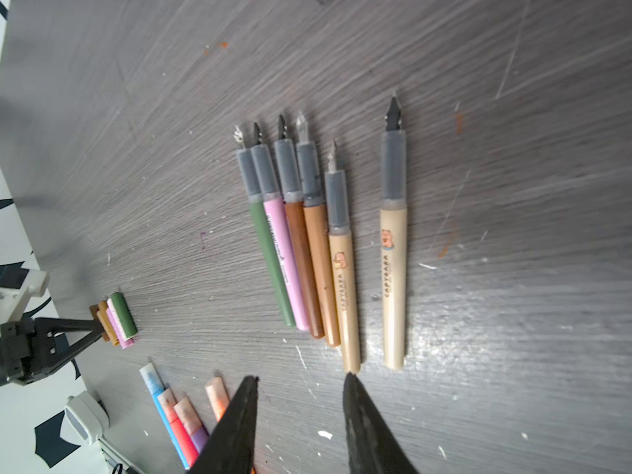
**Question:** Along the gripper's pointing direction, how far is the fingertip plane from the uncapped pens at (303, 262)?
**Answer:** Approximately 2.8 inches.

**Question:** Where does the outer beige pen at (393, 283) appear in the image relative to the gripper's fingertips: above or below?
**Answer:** Above.

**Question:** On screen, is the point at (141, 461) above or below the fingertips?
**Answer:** Below.

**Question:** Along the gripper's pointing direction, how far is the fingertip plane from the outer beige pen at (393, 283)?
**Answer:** Approximately 1.7 inches.

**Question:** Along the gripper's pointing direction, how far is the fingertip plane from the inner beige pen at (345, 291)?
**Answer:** Approximately 2.2 inches.

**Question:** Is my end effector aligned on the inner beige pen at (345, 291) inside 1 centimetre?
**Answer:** No.

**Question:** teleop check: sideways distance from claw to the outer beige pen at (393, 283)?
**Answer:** 1.7 inches to the right.

